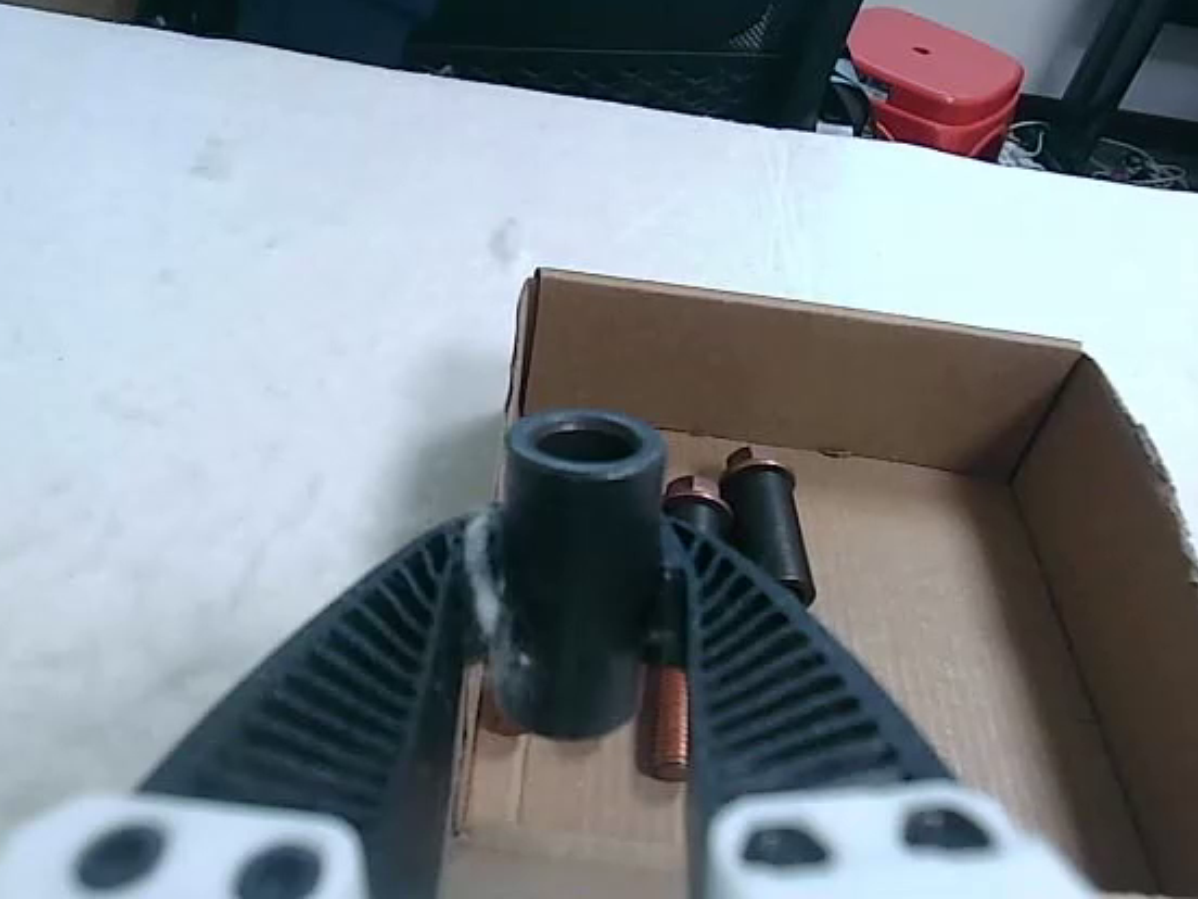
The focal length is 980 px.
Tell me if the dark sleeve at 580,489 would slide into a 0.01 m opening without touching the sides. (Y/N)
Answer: N
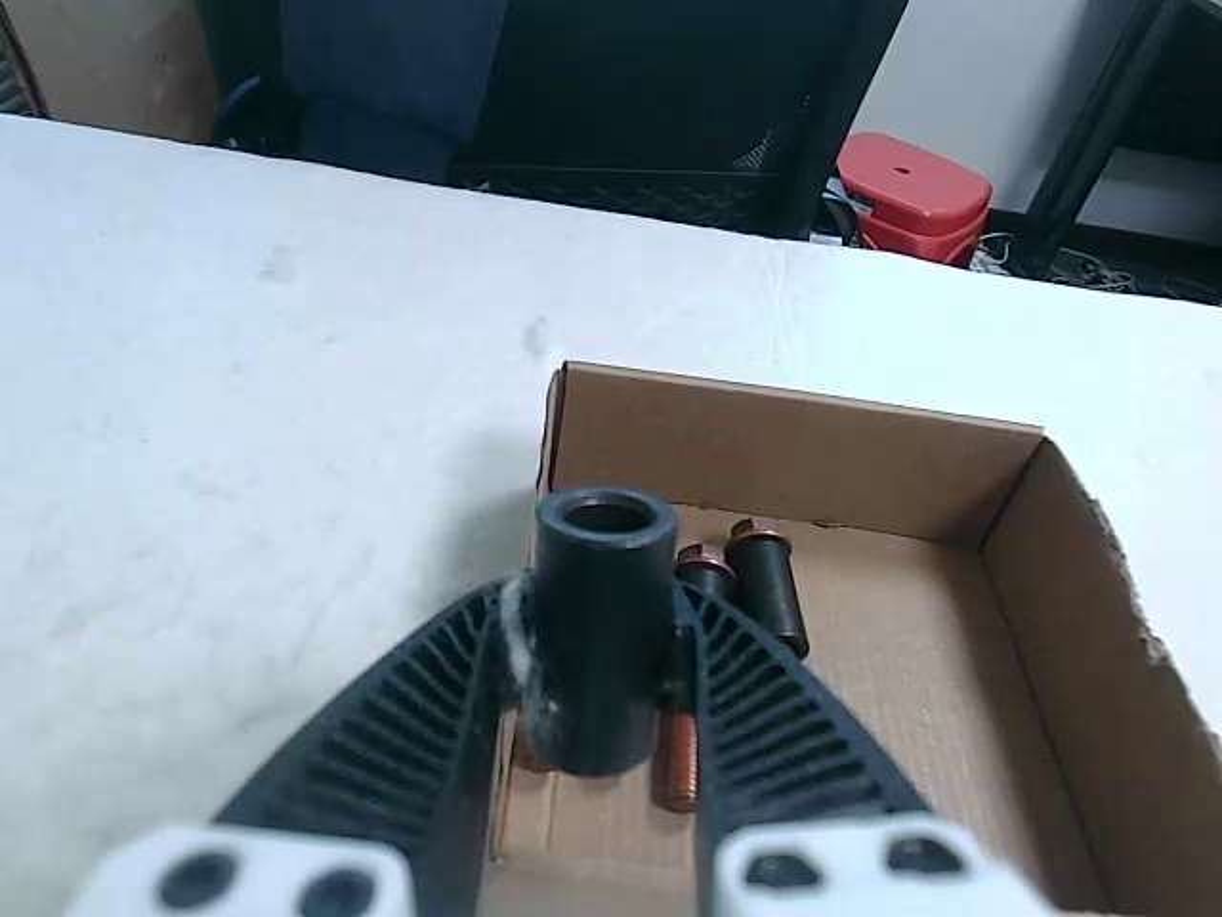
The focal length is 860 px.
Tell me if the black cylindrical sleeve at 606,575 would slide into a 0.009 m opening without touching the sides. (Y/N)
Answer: N
